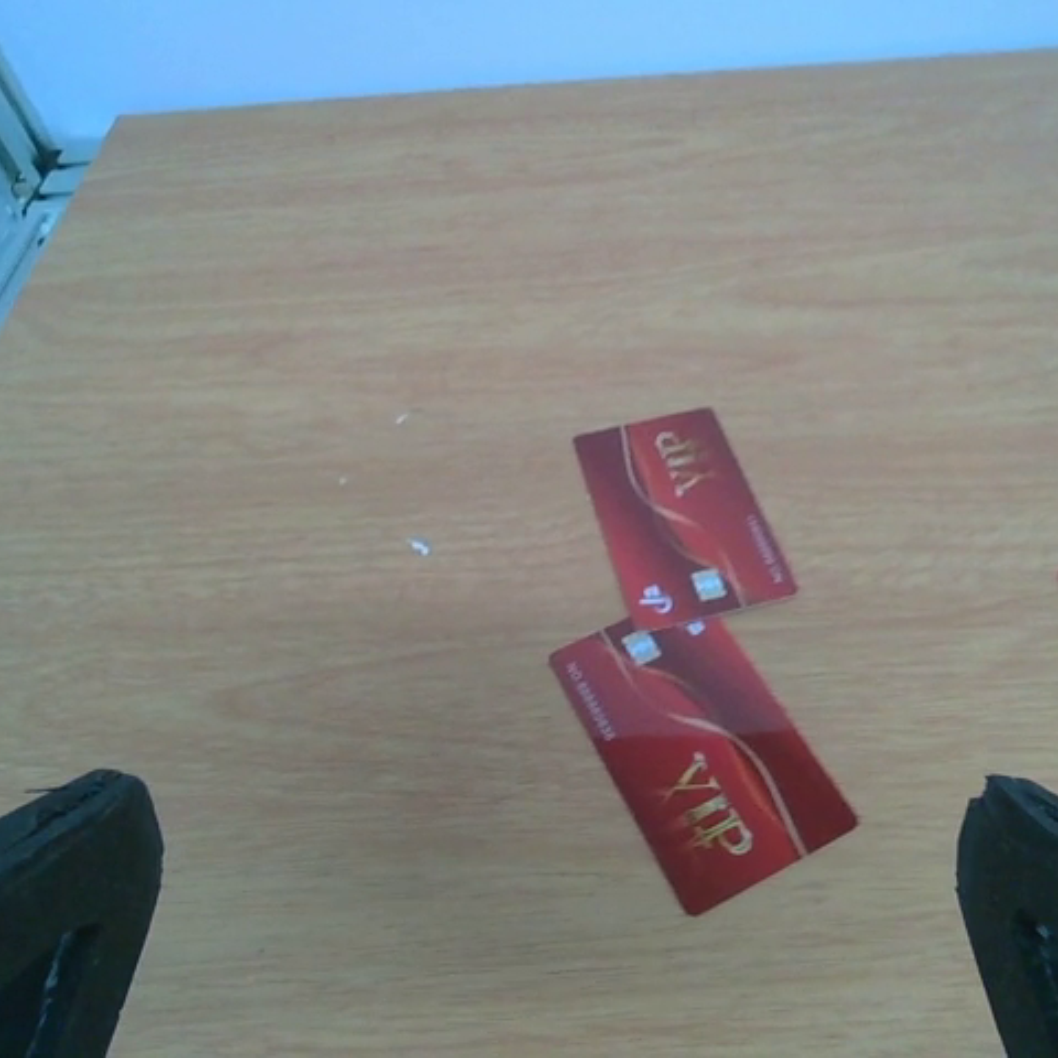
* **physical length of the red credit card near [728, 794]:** 3.1 inches
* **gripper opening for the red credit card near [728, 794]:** 2.1 inches
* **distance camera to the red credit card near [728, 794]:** 9.4 inches
